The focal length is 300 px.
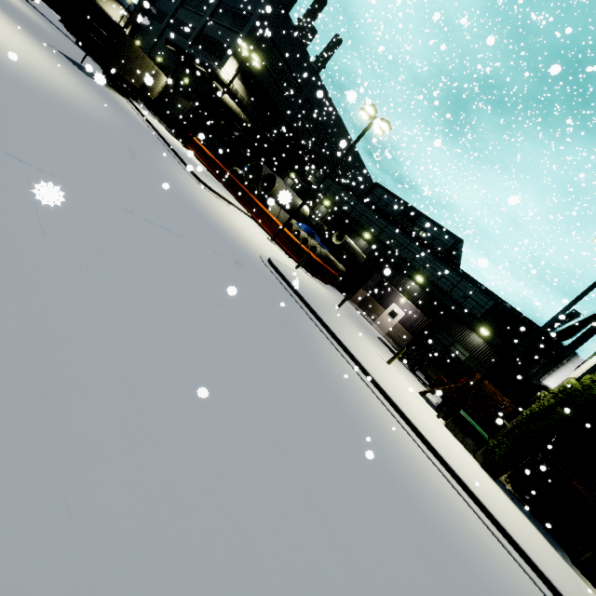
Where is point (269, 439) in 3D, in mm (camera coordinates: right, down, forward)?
(-415, 2062, 4355)

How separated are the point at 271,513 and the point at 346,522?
1408 mm

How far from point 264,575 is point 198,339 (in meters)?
3.25

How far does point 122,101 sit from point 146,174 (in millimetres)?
17590

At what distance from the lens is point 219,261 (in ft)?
30.2

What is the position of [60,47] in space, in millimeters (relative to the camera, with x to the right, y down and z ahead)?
(-17174, -18186, 21594)

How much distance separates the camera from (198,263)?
782 centimetres

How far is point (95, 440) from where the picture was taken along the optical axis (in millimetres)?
2646

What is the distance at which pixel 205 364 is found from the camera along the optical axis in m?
4.65

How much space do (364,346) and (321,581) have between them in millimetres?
11215

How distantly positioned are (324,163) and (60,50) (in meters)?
29.6

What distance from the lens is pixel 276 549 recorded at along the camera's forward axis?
3.06 meters

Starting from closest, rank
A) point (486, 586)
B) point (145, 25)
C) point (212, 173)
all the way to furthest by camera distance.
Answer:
point (486, 586)
point (212, 173)
point (145, 25)

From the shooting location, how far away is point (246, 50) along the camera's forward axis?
85.7 ft

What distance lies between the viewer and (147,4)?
352 inches

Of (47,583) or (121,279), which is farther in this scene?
(121,279)

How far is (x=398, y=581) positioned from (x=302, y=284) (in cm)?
1194

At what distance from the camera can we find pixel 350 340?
42.1 ft

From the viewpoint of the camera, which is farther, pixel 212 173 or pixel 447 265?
pixel 212 173

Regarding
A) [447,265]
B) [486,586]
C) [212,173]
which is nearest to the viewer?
[486,586]

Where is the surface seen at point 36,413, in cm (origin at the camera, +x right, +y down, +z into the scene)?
(-218, 96, 249)

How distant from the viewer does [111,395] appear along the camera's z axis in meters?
3.09

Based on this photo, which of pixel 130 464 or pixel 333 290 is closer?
pixel 130 464
